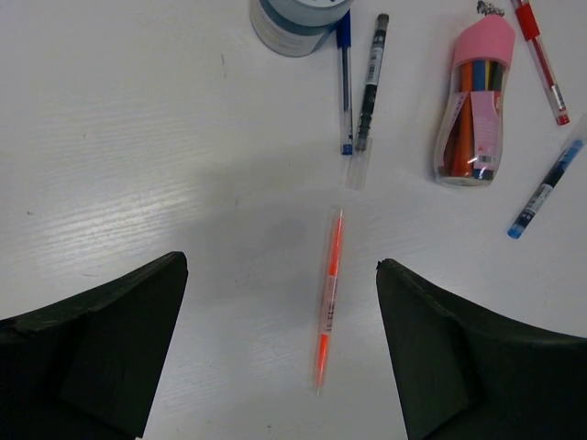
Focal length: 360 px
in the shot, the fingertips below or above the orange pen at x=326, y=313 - above
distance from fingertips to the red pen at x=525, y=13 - 33.3 cm
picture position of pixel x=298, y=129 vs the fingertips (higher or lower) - higher
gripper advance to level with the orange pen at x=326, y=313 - 4.7 cm
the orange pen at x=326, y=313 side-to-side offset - right by 3.3 cm
